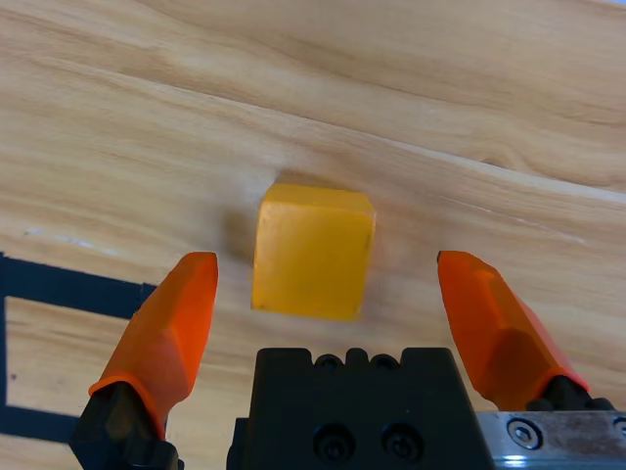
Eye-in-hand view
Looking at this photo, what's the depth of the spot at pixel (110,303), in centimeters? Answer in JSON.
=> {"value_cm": 17.7}
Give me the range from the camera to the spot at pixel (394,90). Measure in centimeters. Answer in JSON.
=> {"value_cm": 14.8}
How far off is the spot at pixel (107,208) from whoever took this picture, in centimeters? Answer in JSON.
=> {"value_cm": 16.4}
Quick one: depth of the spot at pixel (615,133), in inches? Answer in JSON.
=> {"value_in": 6.0}
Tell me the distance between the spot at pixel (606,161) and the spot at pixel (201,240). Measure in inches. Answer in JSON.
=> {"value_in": 6.8}
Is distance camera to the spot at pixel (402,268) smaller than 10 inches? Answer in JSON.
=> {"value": true}
